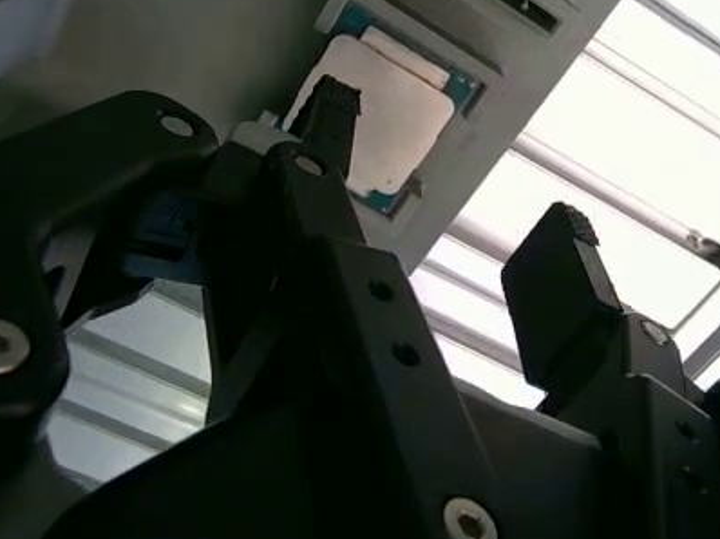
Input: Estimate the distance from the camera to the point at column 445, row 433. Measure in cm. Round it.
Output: 7
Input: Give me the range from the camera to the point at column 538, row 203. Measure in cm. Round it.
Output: 25
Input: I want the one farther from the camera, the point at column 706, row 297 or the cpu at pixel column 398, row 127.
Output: point at column 706, row 297
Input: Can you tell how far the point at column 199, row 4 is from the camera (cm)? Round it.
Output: 22
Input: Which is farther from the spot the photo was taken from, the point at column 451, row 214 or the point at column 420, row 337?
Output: point at column 451, row 214
